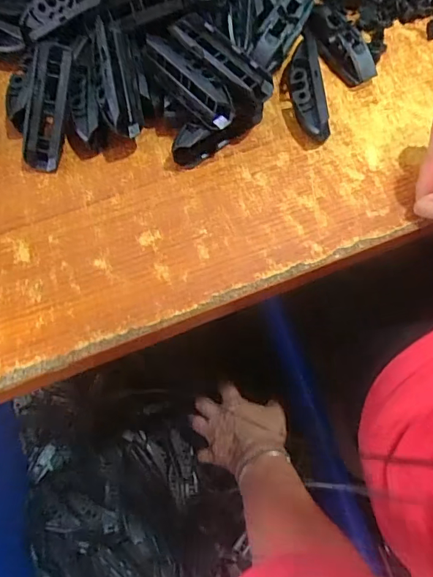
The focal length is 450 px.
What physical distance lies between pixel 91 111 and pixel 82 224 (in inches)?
2.82

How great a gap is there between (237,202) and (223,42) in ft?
0.317

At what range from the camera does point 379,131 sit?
30.1 centimetres

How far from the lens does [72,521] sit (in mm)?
573

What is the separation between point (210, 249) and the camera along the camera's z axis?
269 mm

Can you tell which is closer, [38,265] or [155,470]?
[38,265]

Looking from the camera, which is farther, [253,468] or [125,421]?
[125,421]

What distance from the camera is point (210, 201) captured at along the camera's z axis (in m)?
0.281

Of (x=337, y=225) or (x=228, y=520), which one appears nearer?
(x=337, y=225)

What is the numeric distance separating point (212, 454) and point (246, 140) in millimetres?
380

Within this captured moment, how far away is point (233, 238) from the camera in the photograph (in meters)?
0.272

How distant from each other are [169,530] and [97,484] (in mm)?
111

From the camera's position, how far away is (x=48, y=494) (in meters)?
0.585

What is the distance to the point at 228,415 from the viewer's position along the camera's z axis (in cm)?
54.7

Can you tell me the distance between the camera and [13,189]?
0.283 m

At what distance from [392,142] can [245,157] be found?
3.85 inches

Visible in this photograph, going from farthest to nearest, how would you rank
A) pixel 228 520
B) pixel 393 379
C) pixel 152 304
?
pixel 228 520, pixel 393 379, pixel 152 304

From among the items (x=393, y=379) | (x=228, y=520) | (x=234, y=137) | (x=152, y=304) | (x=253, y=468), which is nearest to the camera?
(x=152, y=304)

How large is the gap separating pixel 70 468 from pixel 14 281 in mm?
424

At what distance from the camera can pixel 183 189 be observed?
0.929 ft

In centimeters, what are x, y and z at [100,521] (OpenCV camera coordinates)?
(-14.8, 29.9, 57.8)

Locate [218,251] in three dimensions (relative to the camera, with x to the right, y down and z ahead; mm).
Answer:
(1, -22, 269)

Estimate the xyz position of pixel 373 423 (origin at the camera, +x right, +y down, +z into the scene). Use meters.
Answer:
(0.129, 0.112, 0.371)
